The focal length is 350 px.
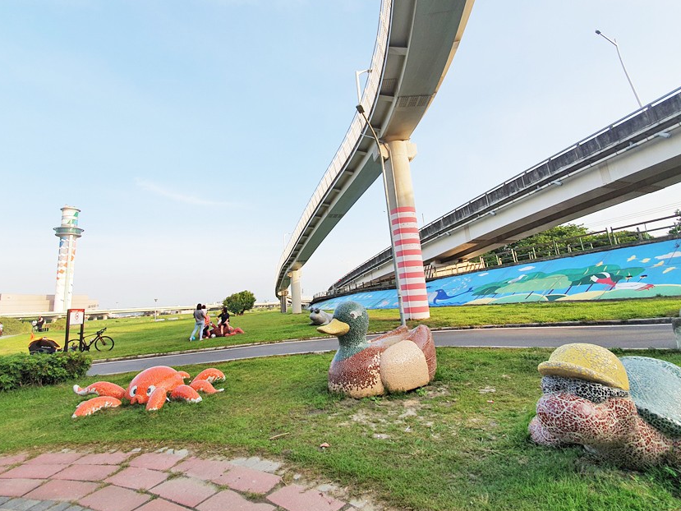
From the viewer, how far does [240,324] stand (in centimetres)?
2427

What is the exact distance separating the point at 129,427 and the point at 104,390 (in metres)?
1.54

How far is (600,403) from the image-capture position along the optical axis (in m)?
2.19

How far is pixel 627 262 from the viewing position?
15.7 m

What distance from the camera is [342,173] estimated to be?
18.4 metres

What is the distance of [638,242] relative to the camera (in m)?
16.8

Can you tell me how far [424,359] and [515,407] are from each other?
1270 millimetres

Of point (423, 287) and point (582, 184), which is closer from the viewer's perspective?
point (423, 287)

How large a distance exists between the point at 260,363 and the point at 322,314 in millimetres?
6867

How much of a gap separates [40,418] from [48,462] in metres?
2.10

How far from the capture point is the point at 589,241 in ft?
70.5

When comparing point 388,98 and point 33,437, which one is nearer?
point 33,437

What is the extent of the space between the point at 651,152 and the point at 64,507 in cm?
1958

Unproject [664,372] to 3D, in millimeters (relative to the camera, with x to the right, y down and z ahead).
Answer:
(2285, 818, 2542)

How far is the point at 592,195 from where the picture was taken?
17075 mm

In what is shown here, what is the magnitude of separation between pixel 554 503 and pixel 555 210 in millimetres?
20562

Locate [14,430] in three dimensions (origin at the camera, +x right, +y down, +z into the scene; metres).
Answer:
(-4.11, 2.20, 4.60)

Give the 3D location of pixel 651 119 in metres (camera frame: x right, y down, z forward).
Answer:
(12.31, -5.39, 13.70)

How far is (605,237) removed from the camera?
20810 mm

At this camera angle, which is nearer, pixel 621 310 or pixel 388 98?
pixel 621 310

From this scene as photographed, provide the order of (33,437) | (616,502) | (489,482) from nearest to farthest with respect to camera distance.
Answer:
(616,502)
(489,482)
(33,437)

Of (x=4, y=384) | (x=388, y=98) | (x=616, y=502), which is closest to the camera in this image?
(x=616, y=502)

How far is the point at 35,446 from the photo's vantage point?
3941 millimetres
